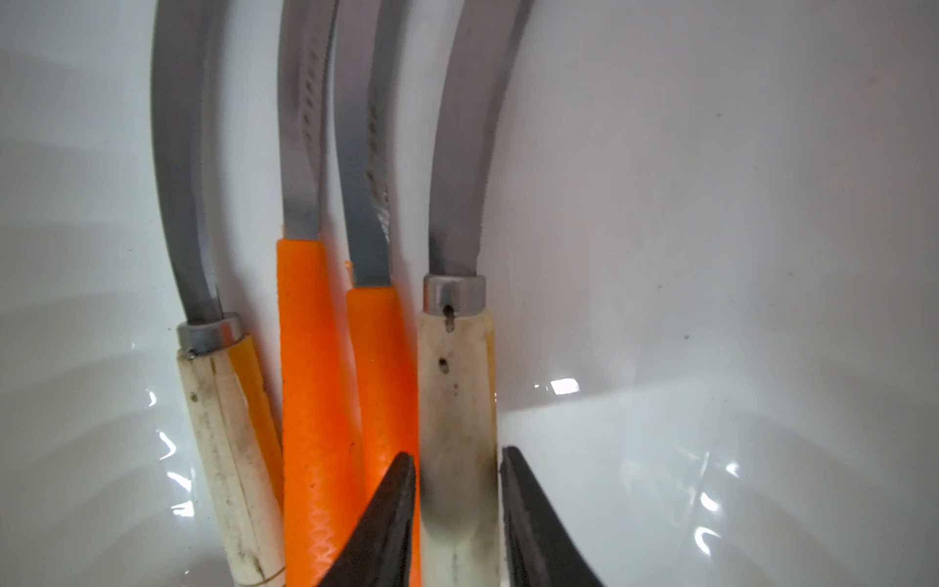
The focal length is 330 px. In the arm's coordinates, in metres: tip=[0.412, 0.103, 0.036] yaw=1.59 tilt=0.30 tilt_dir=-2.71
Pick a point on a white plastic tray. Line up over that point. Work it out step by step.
White plastic tray: at (712, 255)
Spot straight below the gripper: (461, 472)
Offset right in the image ≈ 0.066 m
Offset up in the image ≈ 0.059 m
Image right, in the arm's axes = (cos(yaw), sin(yaw)) = (cos(1.59), sin(1.59)) = (-0.019, 1.000)
Image up, in the arm's axes = (-sin(yaw), cos(yaw)) = (-1.000, -0.019)
Move = offset right · image right + offset up · image up = 0.066 · (-0.019, 1.000) + 0.059 · (-1.000, -0.019) = (-0.060, 0.065) m
Goal = tip + move = (0.412, 0.103) + (-0.060, 0.065) = (0.352, 0.168) m
Length of the move = √((-0.060)² + 0.065²) = 0.088 m
Lined up already (within 0.02 m)? 0.088 ≥ 0.02, so no
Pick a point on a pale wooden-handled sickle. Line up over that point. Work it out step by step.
Pale wooden-handled sickle: at (455, 387)
Spot straight below the gripper: (461, 472)
Offset right in the image ≈ 0.000 m
Offset up in the image ≈ 0.031 m
Image right, in the arm's axes = (cos(yaw), sin(yaw)) = (cos(1.59), sin(1.59)) = (-0.019, 1.000)
Image up, in the arm's axes = (-sin(yaw), cos(yaw)) = (-1.000, -0.019)
Move = offset right · image right + offset up · image up = 0.000 · (-0.019, 1.000) + 0.031 · (-1.000, -0.019) = (-0.031, -0.001) m
Goal = tip + move = (0.412, 0.103) + (-0.031, -0.001) = (0.381, 0.102) m
Length of the move = √((-0.031)² + (-0.001)²) = 0.031 m
Lined up already (within 0.02 m)? 0.031 ≥ 0.02, so no
